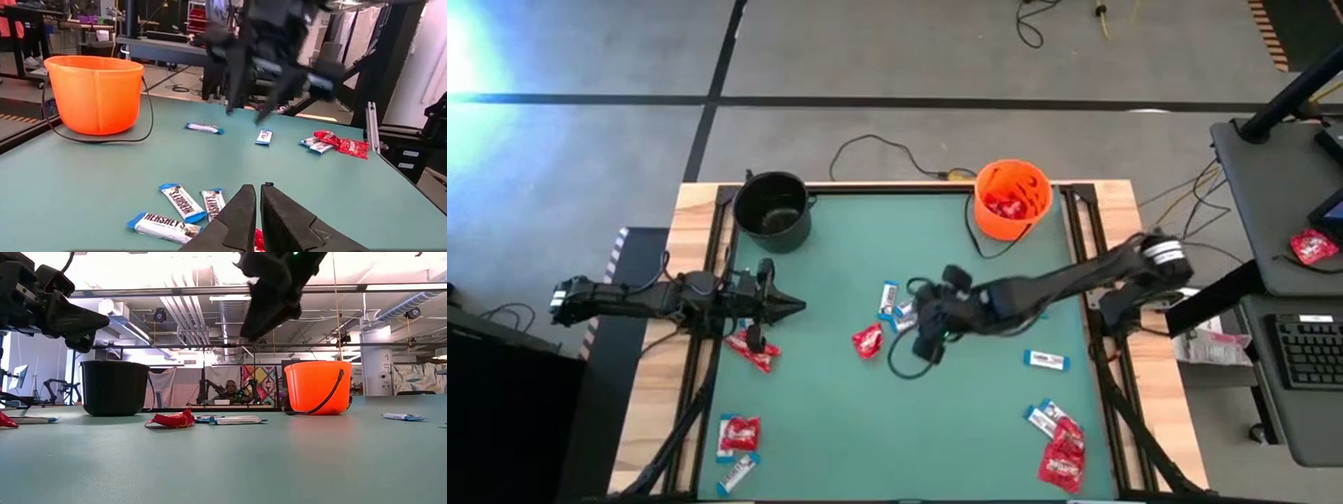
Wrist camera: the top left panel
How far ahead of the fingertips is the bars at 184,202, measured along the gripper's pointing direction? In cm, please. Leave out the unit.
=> 21.4
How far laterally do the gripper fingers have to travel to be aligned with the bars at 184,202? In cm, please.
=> 7.7 to the left
